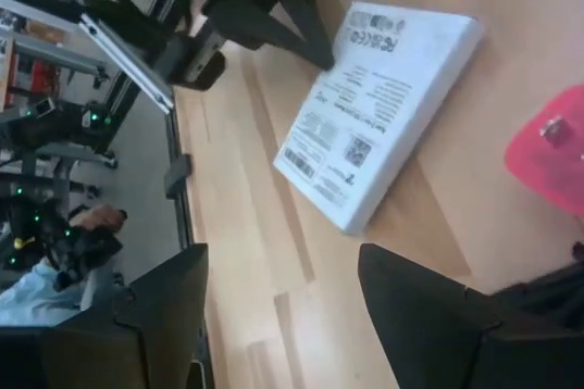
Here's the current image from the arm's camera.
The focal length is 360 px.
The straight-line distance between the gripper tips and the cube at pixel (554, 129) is 9.0 centimetres.
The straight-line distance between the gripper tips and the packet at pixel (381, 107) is 12.0 centimetres.
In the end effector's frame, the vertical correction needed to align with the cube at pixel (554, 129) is 3.7 centimetres up.
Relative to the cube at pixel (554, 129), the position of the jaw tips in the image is lower.
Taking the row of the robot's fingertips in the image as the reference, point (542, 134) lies above it.
